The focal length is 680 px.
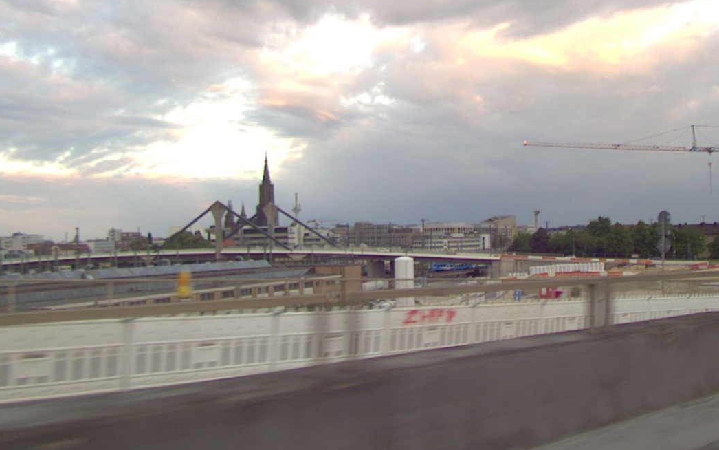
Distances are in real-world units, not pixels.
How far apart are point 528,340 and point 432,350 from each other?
9.20 ft

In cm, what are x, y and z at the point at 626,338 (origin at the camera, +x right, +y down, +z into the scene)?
(681, 277, 1681)

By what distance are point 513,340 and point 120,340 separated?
7868mm

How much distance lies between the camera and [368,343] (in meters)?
11.5

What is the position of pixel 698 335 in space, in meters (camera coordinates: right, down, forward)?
(2.80, 0.88, 5.40)

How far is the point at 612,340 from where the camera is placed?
15.3 metres

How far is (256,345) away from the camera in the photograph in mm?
10289

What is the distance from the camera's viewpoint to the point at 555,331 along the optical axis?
1460cm

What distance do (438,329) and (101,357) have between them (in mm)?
5909

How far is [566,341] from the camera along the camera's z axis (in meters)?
15.0

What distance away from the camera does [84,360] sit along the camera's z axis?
28.3ft

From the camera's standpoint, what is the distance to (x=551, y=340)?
1456 cm

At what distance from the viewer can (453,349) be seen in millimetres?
12730

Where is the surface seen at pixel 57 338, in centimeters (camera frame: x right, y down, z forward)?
(-362, 133, 858)

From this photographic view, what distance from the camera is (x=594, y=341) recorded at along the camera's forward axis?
15573 millimetres
